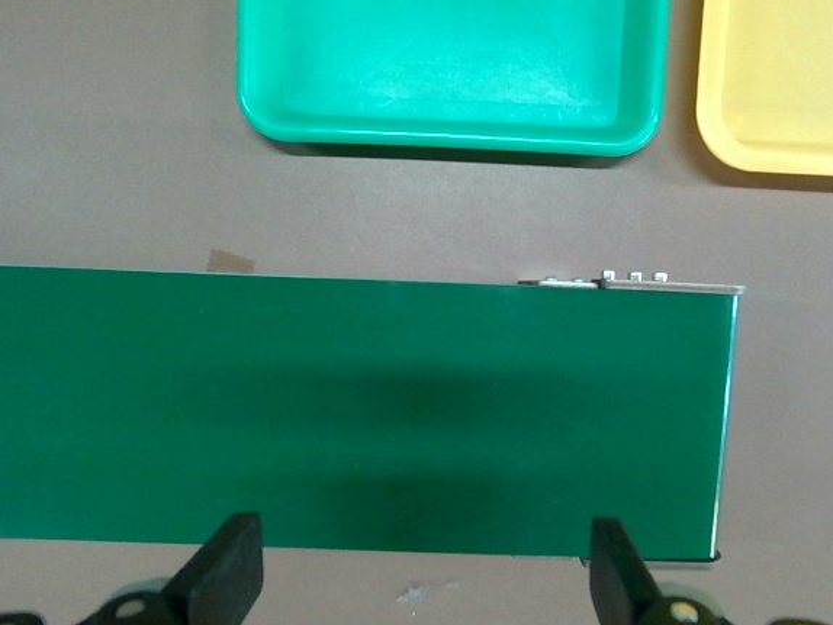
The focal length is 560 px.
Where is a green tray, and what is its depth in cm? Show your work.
Location: (546, 64)
Edge pixels: (238, 66), (663, 66)
Size in pixels = 663 − 238 = 425 px
True size ≈ 25.1 cm
Depth = focal length × true size / size in pixels = 560 × 25.1 / 425 = 33.1 cm
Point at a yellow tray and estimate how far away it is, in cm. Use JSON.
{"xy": [814, 89], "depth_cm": 35.4}
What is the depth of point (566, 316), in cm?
29.9
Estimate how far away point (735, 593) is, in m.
0.391
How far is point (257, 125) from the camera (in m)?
0.331
